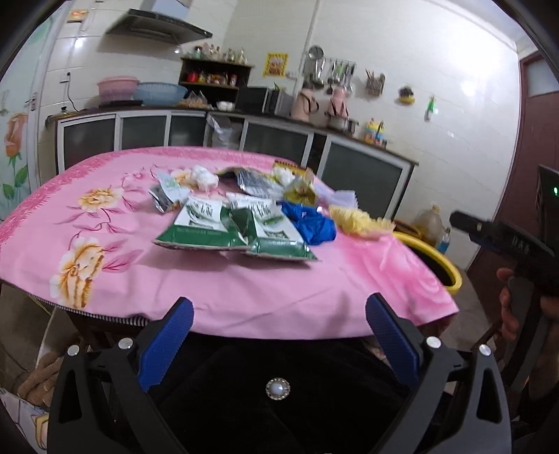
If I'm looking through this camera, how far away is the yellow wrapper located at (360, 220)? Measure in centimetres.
around 37.9 centimetres
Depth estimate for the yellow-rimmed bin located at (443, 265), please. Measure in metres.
around 0.508 metres
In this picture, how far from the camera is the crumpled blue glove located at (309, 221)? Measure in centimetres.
around 32.3 centimetres
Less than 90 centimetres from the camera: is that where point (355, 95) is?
nope
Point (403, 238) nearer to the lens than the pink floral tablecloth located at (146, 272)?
nope
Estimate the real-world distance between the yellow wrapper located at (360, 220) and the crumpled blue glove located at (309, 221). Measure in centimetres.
around 11.9 centimetres
